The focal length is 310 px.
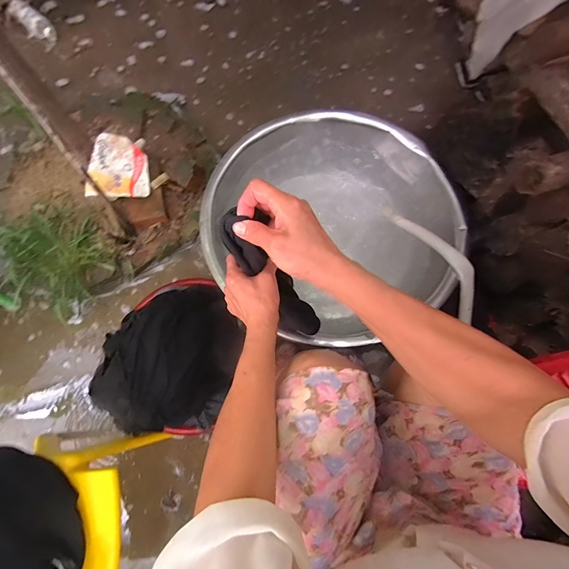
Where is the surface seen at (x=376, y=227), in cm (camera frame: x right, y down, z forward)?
(25.1, -15.4, 84.6)

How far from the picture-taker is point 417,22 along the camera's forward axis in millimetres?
1114

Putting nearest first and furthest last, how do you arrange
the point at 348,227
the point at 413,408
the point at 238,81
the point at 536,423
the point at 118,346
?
the point at 536,423
the point at 413,408
the point at 118,346
the point at 348,227
the point at 238,81

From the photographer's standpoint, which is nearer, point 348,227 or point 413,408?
point 413,408

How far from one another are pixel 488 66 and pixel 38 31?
146.0 centimetres

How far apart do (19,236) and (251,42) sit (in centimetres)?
99.5

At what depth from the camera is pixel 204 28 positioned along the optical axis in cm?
113.7

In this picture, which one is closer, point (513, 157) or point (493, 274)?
point (513, 157)

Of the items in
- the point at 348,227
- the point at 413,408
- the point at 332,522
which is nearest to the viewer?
the point at 332,522

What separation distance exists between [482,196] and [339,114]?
1.424ft

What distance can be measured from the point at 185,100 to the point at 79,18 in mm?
587

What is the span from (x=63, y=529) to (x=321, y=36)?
1532 millimetres

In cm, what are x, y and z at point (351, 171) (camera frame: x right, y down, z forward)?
(19.1, -32.2, 89.3)

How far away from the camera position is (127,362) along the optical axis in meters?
0.564

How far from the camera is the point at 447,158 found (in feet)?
2.353

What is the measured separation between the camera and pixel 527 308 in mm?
685

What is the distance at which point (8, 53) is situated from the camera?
60.2cm

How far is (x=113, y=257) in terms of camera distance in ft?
2.793

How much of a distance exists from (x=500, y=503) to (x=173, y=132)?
114.9cm

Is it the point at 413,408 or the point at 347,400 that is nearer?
the point at 347,400

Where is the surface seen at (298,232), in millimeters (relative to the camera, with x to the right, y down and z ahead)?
(14, -48, 293)

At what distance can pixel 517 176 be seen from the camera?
1.928 ft

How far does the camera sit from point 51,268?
79.4cm
